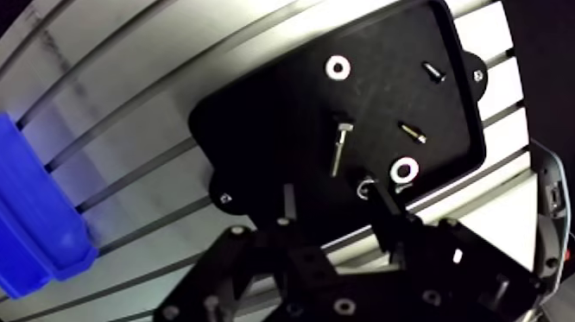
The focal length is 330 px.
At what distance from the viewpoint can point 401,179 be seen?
0.855ft

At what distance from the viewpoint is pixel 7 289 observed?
22.2 centimetres

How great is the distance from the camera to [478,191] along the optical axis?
0.927 ft

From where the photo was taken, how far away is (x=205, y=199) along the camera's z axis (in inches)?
10.76

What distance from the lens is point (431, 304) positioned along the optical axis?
78 mm

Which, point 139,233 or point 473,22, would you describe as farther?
point 139,233

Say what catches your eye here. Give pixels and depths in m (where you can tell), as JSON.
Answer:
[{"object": "washer", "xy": [402, 169], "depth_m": 0.259}, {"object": "small screw", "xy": [413, 132], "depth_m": 0.239}, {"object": "tray", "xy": [255, 110], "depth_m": 0.234}, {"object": "little ring", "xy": [368, 187]}]

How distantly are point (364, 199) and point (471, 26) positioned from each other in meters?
0.167

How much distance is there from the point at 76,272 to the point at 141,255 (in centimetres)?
7.2

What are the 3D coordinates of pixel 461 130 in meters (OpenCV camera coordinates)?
(0.145, -0.025, 0.247)

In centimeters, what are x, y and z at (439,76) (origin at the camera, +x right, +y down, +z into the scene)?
(11.1, -6.2, 21.9)

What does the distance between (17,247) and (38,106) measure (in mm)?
160

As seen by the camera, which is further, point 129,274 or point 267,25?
point 129,274

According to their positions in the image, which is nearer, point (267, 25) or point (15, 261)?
point (267, 25)

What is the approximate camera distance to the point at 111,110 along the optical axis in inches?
8.97

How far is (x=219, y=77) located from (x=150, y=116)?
0.203 feet

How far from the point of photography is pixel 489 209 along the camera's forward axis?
0.284 meters

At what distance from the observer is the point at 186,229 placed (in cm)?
28.2
